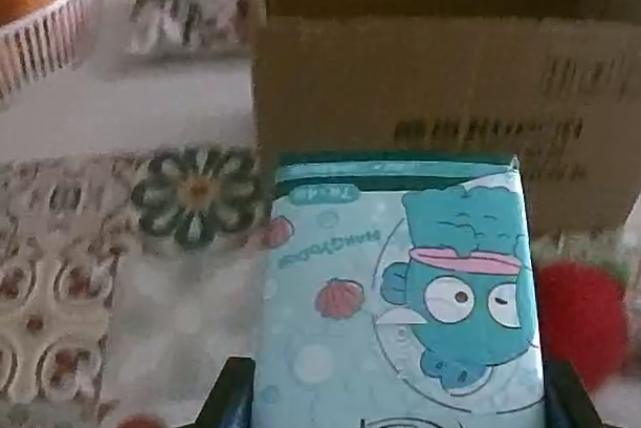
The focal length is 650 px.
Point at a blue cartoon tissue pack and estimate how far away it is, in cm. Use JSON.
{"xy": [401, 368], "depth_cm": 10.3}
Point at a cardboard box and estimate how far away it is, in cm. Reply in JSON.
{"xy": [529, 42], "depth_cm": 28.9}
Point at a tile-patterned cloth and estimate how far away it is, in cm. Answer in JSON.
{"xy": [81, 298], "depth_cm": 33.8}
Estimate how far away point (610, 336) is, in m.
0.28
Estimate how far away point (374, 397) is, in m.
0.10
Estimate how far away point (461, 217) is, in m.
0.11
